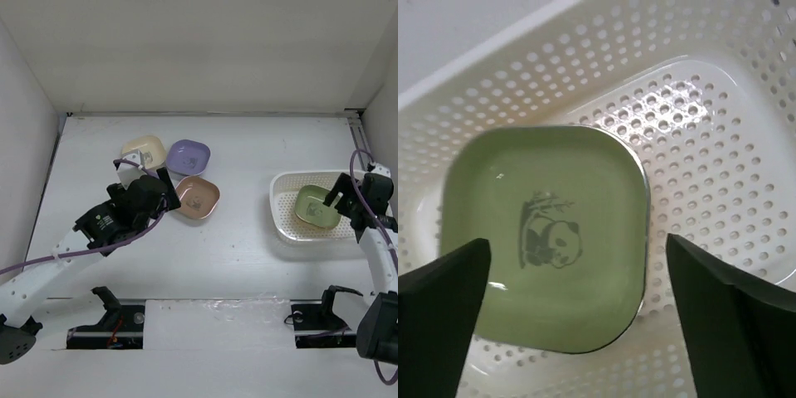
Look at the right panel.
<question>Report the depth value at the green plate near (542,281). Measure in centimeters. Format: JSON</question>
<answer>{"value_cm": 24.8}</answer>
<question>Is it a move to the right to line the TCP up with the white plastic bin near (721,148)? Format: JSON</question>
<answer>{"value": true}</answer>
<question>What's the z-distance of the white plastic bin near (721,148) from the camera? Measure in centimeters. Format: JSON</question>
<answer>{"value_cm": 23.8}</answer>
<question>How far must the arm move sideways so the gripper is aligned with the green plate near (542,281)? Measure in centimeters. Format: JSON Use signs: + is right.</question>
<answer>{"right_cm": -3.0}</answer>
